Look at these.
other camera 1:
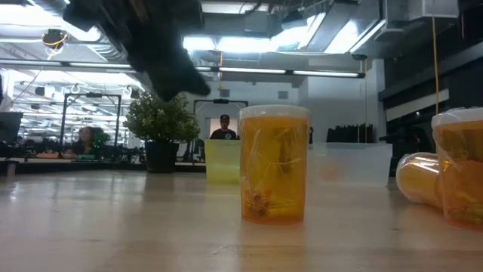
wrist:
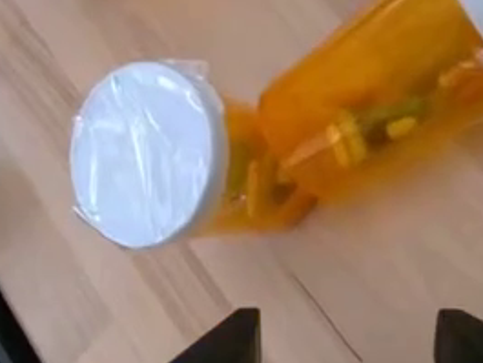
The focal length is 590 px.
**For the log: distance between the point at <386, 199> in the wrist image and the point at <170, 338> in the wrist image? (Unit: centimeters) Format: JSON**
{"result_cm": 9.7}

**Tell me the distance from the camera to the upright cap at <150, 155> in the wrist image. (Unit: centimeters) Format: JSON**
{"result_cm": 14.2}

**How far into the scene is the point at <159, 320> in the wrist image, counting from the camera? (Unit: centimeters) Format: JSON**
{"result_cm": 22.3}

